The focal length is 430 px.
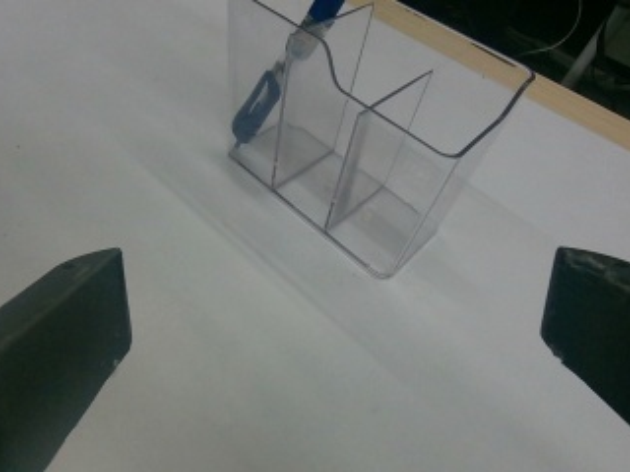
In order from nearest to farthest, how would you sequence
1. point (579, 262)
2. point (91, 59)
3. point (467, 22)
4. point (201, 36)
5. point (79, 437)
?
1. point (579, 262)
2. point (79, 437)
3. point (91, 59)
4. point (201, 36)
5. point (467, 22)

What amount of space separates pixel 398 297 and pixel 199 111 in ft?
0.589

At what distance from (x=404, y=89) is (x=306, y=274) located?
10.0cm

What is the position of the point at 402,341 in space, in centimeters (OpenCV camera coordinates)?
(4.2, 5.1, 20.7)

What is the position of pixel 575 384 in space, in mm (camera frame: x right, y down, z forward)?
(124, 71, 209)

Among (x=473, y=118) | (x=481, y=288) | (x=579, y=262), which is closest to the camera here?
(x=579, y=262)

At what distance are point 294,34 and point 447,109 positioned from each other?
0.081 m

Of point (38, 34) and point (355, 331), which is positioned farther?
point (38, 34)

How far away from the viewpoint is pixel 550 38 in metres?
1.554

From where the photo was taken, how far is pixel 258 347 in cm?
19.3

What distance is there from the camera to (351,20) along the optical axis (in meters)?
0.210

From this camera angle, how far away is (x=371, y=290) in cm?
22.2

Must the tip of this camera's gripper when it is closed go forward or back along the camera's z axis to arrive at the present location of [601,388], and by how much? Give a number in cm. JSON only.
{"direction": "back", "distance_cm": 3.5}

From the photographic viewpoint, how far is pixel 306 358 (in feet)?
0.634

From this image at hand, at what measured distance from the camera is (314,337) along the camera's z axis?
0.200 metres

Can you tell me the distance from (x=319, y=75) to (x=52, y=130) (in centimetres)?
18.0

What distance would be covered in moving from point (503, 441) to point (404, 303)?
0.072m

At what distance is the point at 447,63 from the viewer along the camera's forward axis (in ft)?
0.657

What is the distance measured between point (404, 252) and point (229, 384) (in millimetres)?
101

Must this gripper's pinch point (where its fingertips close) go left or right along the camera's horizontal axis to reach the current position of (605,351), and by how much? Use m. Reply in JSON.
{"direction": "right", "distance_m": 0.047}

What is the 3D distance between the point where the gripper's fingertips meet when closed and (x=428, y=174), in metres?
0.074

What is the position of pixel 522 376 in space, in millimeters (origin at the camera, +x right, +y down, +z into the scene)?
(98, 67, 206)

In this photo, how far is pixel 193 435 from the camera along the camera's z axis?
0.543 feet

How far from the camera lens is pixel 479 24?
1.491 meters

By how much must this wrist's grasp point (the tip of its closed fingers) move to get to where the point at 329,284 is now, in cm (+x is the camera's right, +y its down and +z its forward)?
(0.4, 1.8, 10.7)

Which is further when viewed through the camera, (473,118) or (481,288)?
(481,288)

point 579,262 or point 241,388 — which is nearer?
point 579,262
